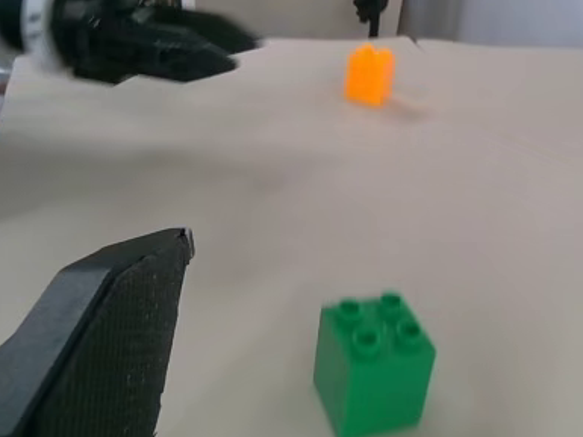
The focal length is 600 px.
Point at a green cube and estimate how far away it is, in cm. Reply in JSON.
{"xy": [373, 366], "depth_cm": 19.3}
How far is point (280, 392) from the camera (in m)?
0.227
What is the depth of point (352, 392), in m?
0.195
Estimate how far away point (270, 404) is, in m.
0.222
